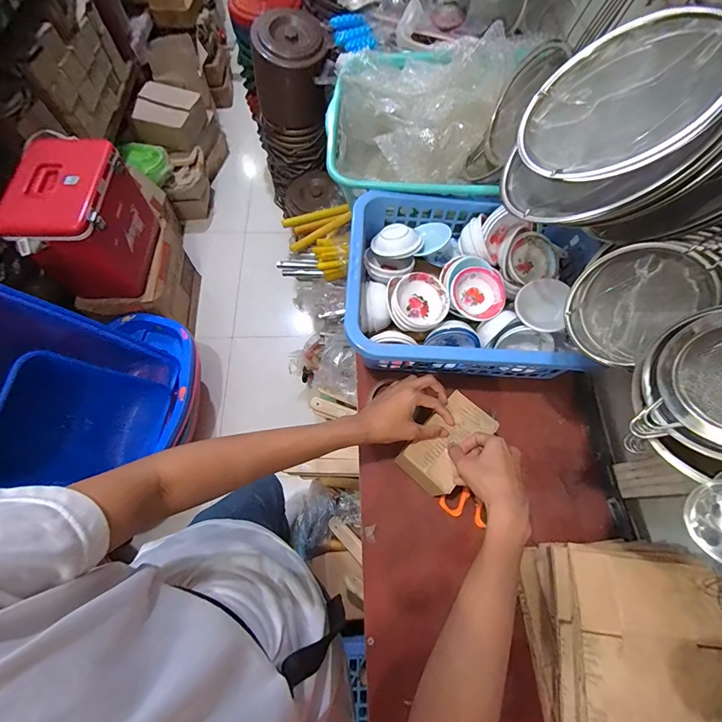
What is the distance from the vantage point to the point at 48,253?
103.2 centimetres

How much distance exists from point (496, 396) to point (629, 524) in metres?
0.264

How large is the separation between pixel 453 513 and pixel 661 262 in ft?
1.351

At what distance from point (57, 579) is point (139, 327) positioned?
120.8 cm

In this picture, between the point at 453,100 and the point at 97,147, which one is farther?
the point at 97,147

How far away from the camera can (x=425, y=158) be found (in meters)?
0.646

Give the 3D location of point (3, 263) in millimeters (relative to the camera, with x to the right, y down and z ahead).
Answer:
(-1015, -278, 1031)

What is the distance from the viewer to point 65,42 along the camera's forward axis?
1.240m

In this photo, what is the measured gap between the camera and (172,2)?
6.188ft

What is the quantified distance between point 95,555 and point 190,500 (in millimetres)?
89

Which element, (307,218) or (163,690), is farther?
(307,218)

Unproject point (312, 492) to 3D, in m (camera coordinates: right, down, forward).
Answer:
(-0.126, 0.338, 0.934)

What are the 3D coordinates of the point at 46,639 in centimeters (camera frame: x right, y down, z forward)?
(-18.2, 16.1, 20.9)

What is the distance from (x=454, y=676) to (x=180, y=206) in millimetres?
2029

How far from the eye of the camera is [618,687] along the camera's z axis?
14.45 inches

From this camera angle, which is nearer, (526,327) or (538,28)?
(526,327)

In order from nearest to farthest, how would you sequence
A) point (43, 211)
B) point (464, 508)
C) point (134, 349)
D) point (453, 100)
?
1. point (464, 508)
2. point (453, 100)
3. point (43, 211)
4. point (134, 349)

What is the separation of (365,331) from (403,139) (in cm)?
34.6

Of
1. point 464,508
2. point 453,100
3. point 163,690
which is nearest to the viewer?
point 163,690

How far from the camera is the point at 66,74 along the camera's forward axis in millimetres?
1261

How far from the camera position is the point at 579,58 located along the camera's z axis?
36.3 cm

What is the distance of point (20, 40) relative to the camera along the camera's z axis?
1080mm

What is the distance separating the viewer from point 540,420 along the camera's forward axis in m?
0.616
